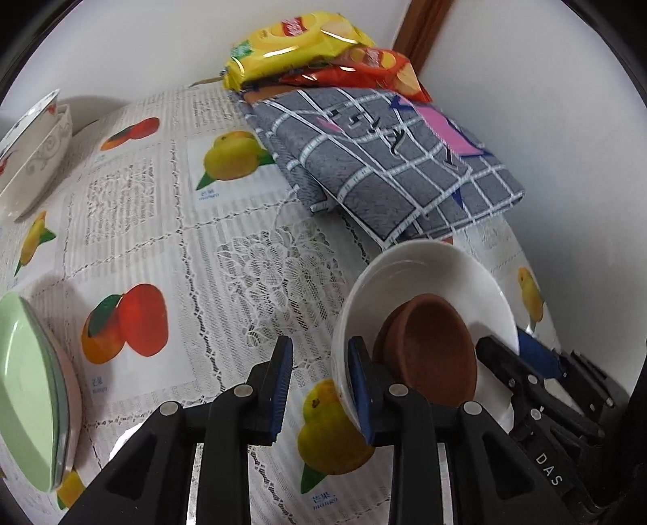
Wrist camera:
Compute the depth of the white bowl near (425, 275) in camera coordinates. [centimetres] ~13.9 centimetres
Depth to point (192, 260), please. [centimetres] ~15.9 centimetres
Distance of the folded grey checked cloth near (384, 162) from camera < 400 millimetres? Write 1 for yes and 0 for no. 1
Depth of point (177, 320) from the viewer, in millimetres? ~142 millimetres
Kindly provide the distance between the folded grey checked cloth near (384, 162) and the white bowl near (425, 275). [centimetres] ~11.1 centimetres
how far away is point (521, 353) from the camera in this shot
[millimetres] ~128 millimetres
